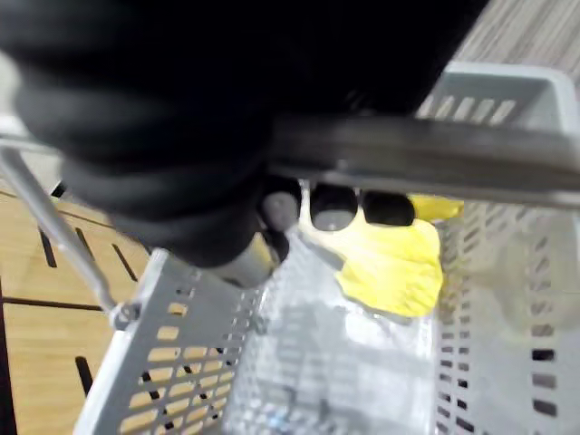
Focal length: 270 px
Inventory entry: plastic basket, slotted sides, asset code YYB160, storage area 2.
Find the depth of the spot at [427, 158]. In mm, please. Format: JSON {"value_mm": 61}
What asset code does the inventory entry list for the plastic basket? The asset code listed for the plastic basket is YYB160.
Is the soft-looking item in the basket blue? No, the soft-looking item in the basket is yellow.
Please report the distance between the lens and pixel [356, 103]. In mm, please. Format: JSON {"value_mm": 68}
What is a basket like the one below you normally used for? Holding and carrying things
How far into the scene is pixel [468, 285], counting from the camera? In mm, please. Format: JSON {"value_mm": 246}
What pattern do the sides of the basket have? The sides of the basket have rows of small slots cut through them.
